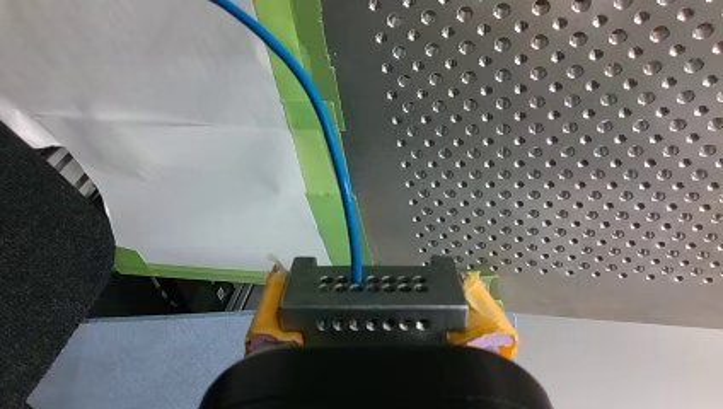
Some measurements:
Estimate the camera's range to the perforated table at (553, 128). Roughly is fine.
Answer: roughly 33 centimetres
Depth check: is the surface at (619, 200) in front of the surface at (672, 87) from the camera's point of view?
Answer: no
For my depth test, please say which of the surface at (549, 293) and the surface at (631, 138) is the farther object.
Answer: the surface at (549, 293)
